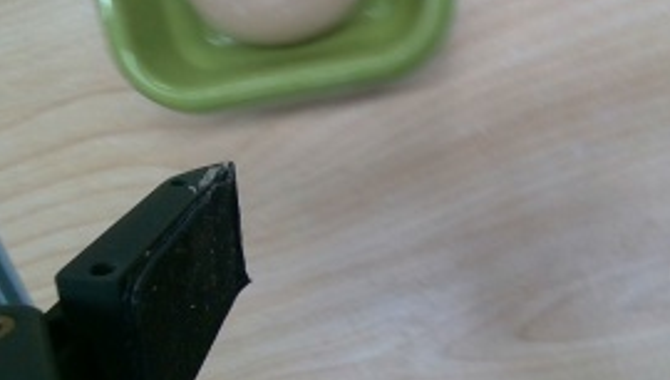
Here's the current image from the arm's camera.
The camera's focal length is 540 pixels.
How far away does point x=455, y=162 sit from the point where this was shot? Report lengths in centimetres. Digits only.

18.0

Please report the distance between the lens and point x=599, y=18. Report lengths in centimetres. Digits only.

16.0

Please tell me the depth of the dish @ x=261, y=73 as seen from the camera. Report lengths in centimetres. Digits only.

14.8

